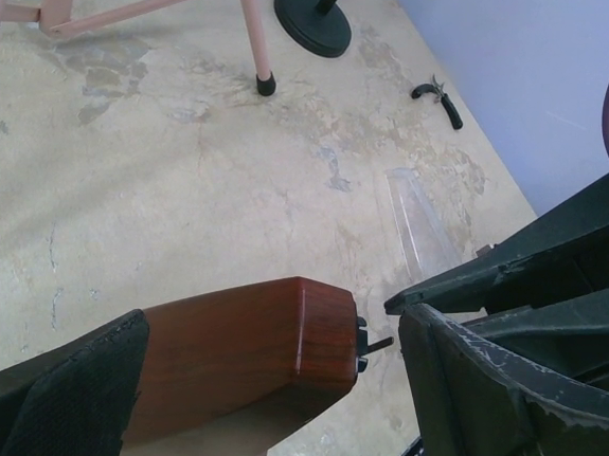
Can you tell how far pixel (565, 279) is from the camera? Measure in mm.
194
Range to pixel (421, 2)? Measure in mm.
761
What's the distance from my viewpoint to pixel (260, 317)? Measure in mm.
157
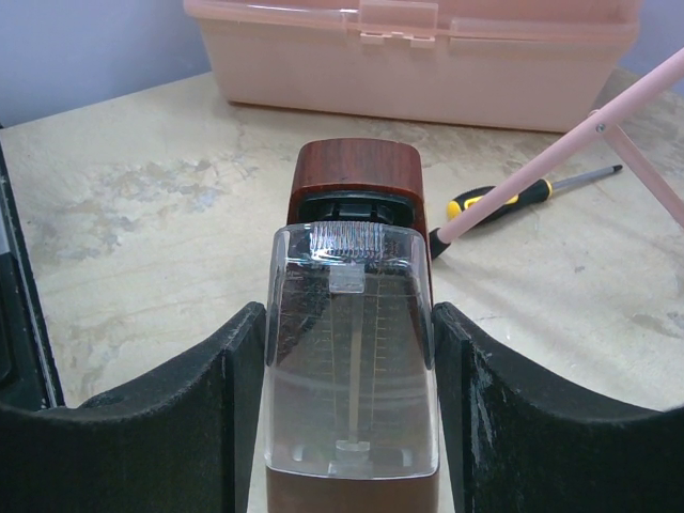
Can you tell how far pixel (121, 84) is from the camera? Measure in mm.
590
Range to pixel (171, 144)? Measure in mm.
487
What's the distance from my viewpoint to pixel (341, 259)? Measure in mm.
117
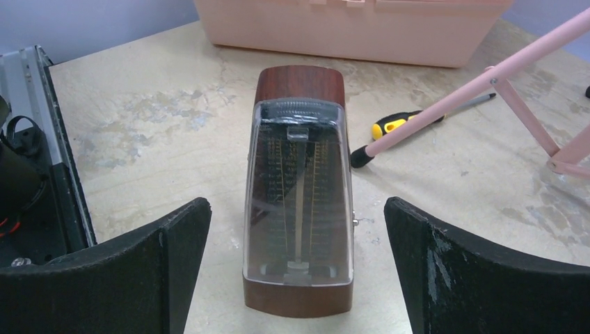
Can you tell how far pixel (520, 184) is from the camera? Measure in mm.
333
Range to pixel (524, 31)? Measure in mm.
512
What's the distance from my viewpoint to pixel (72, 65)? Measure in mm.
455
